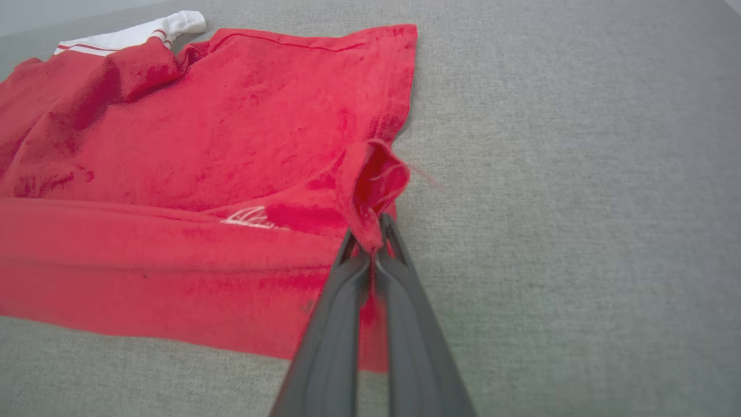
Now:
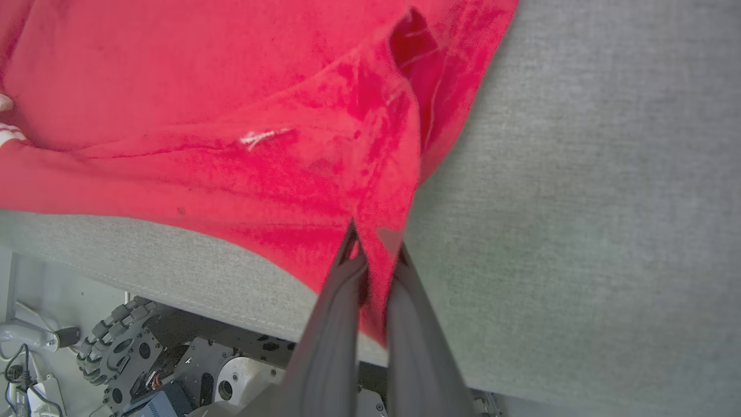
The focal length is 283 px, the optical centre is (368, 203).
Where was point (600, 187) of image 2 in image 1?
out of view
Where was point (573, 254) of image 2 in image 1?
out of view
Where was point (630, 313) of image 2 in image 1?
out of view
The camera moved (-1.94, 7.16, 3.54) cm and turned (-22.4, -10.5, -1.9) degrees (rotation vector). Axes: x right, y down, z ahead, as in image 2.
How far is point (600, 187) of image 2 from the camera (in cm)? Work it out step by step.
Same point in image 1: out of view, so can't triangulate
Depth by eye ≈ 10.1 cm
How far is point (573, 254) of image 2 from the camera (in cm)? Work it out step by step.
Same point in image 1: out of view, so can't triangulate
Depth by eye ≈ 10.4 cm
